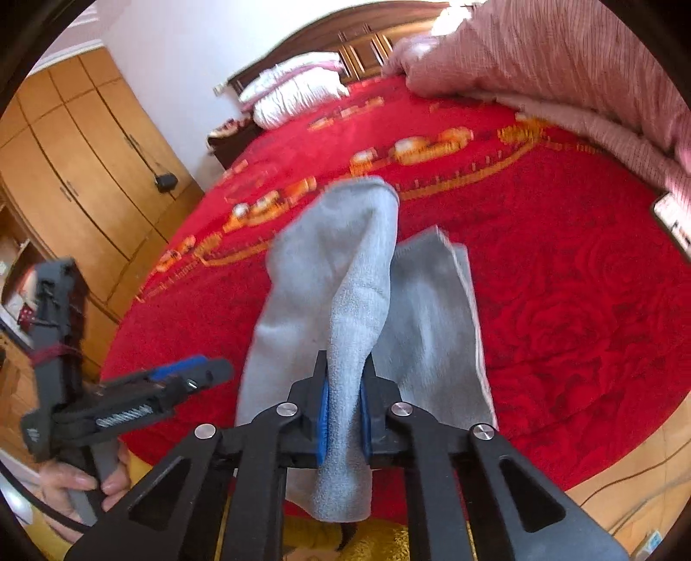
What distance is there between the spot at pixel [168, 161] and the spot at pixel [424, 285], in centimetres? Approximately 273 centimetres.
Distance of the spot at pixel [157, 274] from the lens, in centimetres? Approximately 52 centimetres.
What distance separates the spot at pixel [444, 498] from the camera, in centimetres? 4 centimetres from the camera.
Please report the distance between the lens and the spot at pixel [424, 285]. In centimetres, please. 16 centimetres.
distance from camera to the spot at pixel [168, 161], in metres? Looks like 1.89 metres.
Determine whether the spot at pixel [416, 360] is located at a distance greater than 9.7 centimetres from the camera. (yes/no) Yes
